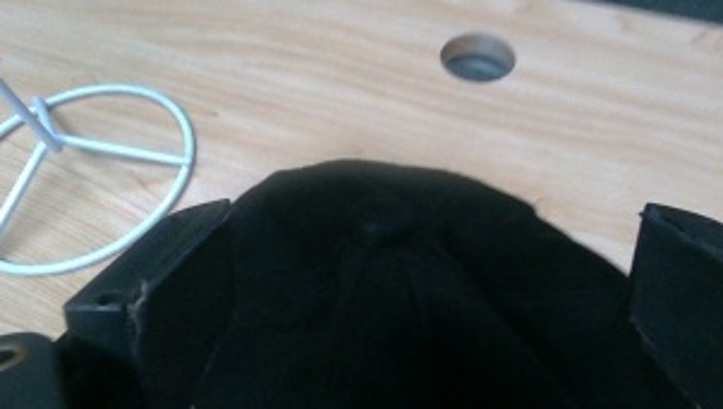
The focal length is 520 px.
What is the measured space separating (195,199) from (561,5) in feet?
0.959

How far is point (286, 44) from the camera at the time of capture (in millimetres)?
371

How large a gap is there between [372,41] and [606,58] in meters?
0.160

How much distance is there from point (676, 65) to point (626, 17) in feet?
0.180

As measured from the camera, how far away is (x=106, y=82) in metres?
0.359

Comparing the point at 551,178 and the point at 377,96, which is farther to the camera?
the point at 377,96

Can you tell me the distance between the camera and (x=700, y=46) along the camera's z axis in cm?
34.3

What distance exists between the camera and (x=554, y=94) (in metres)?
0.327

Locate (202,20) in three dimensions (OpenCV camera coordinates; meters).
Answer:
(-0.119, -0.138, 0.394)

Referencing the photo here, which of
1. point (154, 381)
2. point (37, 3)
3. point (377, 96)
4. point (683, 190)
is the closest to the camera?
point (154, 381)

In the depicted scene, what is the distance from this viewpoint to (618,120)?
31.1 cm

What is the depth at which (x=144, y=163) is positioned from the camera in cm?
31.5

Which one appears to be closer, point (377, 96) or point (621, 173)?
point (621, 173)

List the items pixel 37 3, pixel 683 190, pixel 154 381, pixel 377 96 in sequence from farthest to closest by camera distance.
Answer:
pixel 37 3 > pixel 377 96 > pixel 683 190 > pixel 154 381

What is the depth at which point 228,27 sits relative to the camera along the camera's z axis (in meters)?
0.387

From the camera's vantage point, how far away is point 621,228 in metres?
0.268

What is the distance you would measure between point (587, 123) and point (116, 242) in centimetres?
27.8

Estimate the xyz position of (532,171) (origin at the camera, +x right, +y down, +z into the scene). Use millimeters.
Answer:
(98, -19, 294)

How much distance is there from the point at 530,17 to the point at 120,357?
1.233 ft

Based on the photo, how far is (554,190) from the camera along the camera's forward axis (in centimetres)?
28.5

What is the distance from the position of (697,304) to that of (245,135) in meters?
0.281

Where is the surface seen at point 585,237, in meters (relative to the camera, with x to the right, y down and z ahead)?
(0.117, 0.017, 0.267)
